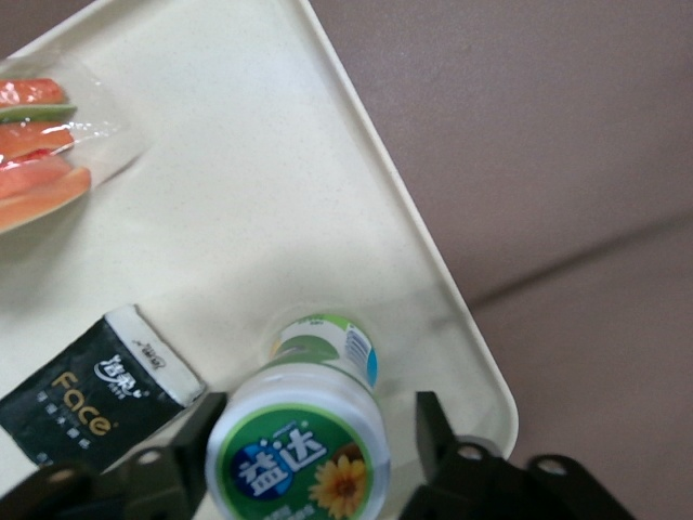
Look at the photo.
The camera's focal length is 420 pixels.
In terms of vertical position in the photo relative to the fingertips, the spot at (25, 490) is further down.
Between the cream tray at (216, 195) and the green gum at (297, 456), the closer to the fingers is the green gum.
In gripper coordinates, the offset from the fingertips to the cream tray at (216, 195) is 2.1 inches left, 3.1 inches up and 1.8 inches forward.
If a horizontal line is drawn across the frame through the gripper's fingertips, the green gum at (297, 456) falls below it.
